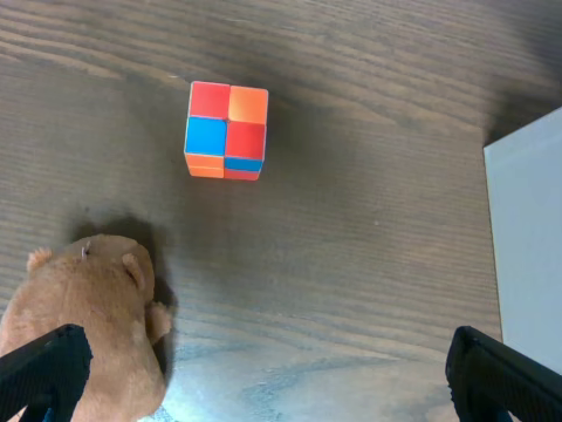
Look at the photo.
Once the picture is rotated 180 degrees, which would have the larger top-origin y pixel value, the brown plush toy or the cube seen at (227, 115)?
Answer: The cube.
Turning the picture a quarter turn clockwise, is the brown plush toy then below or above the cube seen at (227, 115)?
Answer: Above.
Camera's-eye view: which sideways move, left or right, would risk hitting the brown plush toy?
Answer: Left.
